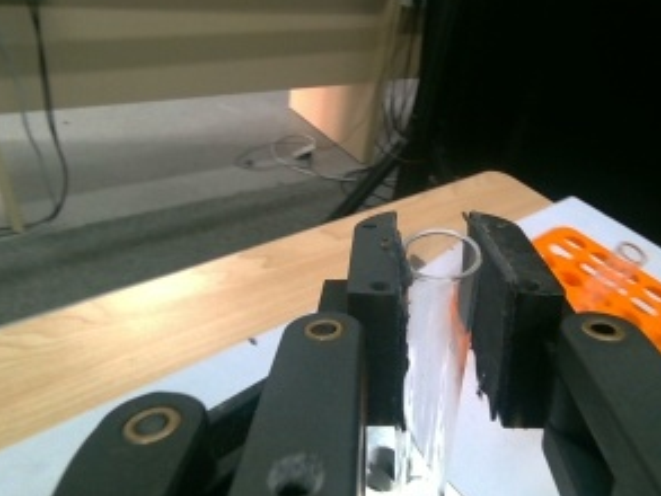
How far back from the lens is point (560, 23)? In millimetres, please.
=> approximately 1107 millimetres
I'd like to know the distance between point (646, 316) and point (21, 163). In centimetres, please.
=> approximately 181.9 centimetres
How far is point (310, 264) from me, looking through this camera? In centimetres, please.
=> approximately 41.3 centimetres
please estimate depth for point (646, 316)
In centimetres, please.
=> approximately 29.9 centimetres
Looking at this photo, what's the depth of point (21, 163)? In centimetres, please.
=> approximately 165.1 centimetres
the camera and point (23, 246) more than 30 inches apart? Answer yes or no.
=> yes
